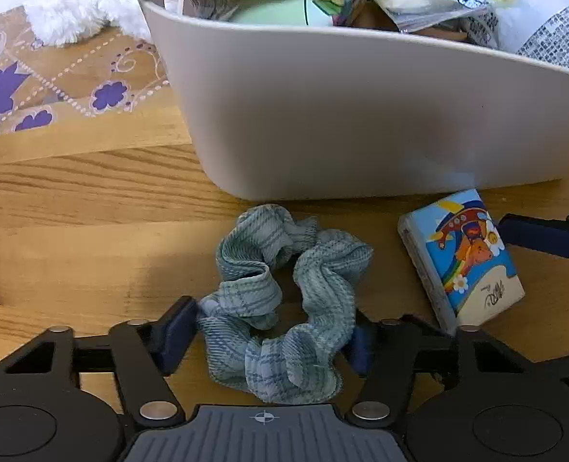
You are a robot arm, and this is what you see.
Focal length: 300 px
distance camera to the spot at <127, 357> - 7.1 cm
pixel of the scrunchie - <291, 300>
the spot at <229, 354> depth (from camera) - 10.3 cm
